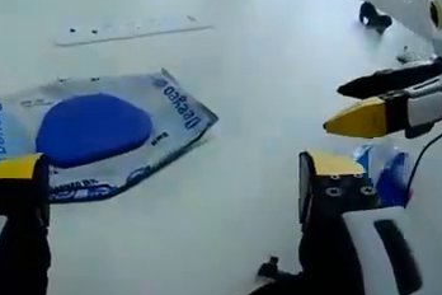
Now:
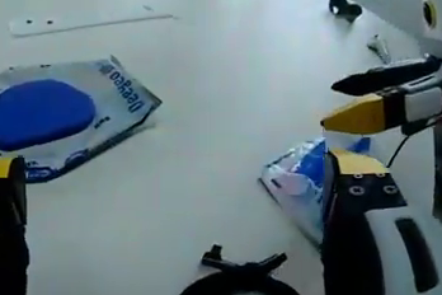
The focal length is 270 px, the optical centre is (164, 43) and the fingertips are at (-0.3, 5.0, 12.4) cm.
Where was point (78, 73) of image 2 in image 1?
[130, 87]
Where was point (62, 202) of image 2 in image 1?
[120, 218]
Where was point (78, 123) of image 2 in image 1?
[135, 140]
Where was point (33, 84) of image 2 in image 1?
[85, 98]
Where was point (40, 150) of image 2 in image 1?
[97, 167]
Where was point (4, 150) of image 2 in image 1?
[59, 167]
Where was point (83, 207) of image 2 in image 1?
[144, 224]
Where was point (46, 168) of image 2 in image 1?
[105, 185]
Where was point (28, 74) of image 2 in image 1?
[79, 87]
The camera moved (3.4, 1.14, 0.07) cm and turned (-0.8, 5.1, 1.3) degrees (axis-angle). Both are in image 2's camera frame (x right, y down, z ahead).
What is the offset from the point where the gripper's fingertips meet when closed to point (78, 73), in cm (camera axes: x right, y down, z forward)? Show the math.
Same point in image 1: (130, 87)
Lens distortion: too large to triangulate
Depth ~ 28.6 cm
Right of the camera ~ -9.6 cm
Down from the camera ~ 3.3 cm
Offset = (right, down, depth) - fingertips = (-9.6, 3.3, 28.6) - (-0.3, 5.0, 12.4) = (-9.3, -1.7, 16.2) cm
Would the fingertips close on that exact spot? no
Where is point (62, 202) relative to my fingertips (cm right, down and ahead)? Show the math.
Same point in image 1: (120, 218)
Lens distortion: too large to triangulate
Depth ~ 16.7 cm
Right of the camera ~ -7.7 cm
Down from the camera ~ 12.0 cm
Offset = (right, down, depth) - fingertips = (-7.7, 12.0, 16.7) - (-0.3, 5.0, 12.4) = (-7.4, 7.0, 4.3) cm
Would the fingertips close on that exact spot? no
